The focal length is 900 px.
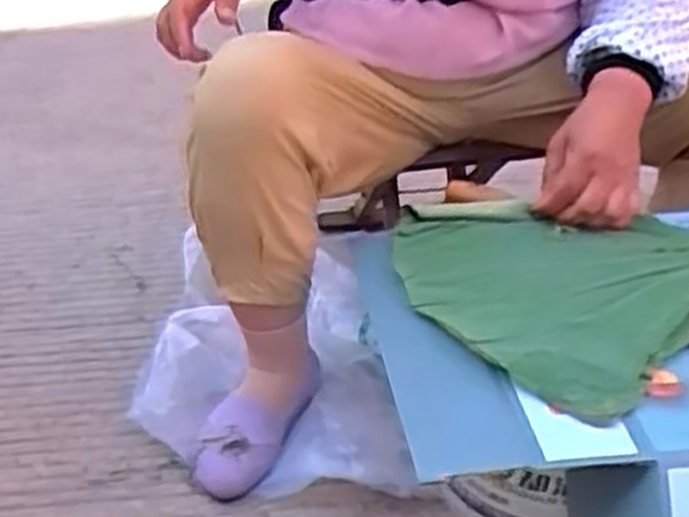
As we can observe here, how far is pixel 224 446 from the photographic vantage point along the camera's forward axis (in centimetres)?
100.5

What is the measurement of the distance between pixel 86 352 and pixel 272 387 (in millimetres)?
290

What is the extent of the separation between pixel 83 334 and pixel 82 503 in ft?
0.999

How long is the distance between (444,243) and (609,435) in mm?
280

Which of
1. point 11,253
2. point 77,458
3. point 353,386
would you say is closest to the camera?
point 77,458

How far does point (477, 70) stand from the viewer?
1074 mm

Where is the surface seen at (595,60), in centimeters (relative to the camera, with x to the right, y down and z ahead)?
(25.9, -20.6, 101.2)

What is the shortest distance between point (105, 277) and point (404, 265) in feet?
1.935

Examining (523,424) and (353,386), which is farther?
(353,386)

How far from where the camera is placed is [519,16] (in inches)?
41.89

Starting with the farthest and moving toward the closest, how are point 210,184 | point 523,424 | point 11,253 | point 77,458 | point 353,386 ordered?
point 11,253 → point 353,386 → point 77,458 → point 210,184 → point 523,424

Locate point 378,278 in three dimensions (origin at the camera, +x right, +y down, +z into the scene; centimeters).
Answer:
(3.2, 2.1, 90.5)

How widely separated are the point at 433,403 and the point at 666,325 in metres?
0.216

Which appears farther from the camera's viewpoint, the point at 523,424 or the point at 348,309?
the point at 348,309

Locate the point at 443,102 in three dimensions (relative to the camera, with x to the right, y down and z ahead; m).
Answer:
(0.110, -0.180, 1.087)

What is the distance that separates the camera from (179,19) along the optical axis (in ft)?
3.046

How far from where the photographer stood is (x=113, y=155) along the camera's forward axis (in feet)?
5.273

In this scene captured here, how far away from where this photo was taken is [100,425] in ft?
3.507

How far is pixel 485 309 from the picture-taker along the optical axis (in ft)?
2.771

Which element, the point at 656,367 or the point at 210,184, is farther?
the point at 210,184

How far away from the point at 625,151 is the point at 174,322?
558 millimetres

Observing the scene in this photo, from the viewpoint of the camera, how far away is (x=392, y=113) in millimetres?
1050

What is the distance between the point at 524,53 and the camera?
42.29 inches
